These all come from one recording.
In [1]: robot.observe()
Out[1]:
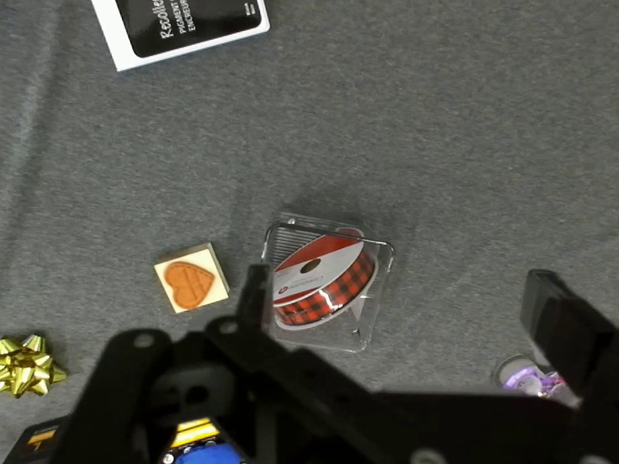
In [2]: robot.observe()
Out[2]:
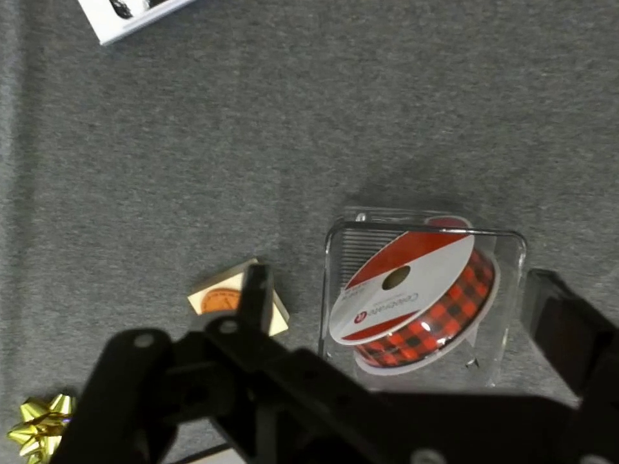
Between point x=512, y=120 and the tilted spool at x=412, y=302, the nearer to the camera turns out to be the tilted spool at x=412, y=302.
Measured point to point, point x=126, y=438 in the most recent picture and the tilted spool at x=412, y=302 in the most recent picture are 17.1 centimeters apart.
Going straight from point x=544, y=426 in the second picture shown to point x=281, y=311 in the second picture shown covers 24.7 centimeters.
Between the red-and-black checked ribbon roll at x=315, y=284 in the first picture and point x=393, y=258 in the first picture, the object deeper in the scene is point x=393, y=258 in the first picture.
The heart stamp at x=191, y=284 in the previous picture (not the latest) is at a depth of 42.1 centimeters.
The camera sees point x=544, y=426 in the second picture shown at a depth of 8.7 centimeters.
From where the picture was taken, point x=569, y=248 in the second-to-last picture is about 45.9 centimeters away.
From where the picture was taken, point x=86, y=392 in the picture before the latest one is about 9.2 centimeters away.
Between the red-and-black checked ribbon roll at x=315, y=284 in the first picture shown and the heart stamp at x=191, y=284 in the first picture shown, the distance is 13.1 centimeters.
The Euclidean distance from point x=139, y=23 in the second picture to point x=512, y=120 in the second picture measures 22.4 centimeters.
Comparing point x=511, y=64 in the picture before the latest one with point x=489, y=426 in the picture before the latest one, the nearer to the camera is point x=489, y=426 in the picture before the latest one.
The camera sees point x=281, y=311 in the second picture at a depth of 32.5 centimeters.
